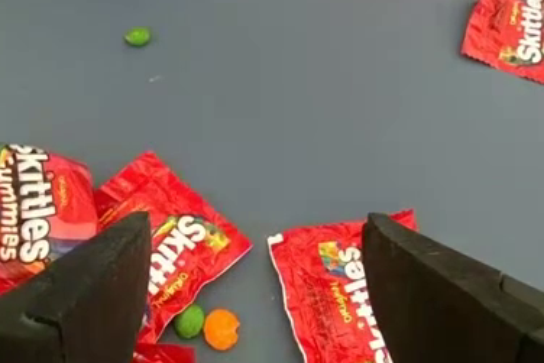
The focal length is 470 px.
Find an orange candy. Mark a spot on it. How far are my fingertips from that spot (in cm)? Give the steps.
Where the fingertips would meet: pixel (262, 229), depth ≈ 10.9 cm
Orange candy: pixel (222, 323), depth ≈ 20.2 cm
Forward = object depth - fingertip depth = 20.2 - 10.9 = 9.3 cm
Right of the fingertips ≈ -0.8 cm
Down from the fingertips ≈ 5.6 cm
Distance = sqrt(forward^2 + right^2 + down^2) = sqrt(9.3^2 + (-0.8)^2 + 5.6^2) = 10.9 cm
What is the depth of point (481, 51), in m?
0.300
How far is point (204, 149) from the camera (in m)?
0.253
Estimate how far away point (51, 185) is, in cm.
20.9
